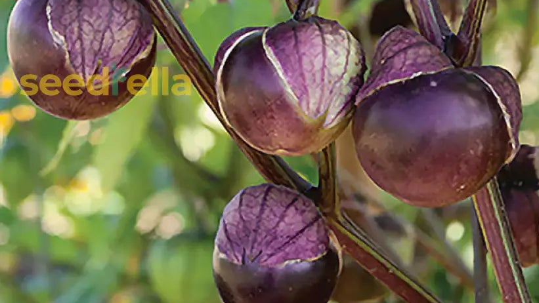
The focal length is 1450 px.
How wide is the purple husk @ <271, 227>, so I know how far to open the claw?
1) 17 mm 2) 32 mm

2

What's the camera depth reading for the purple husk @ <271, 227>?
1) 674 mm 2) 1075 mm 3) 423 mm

3

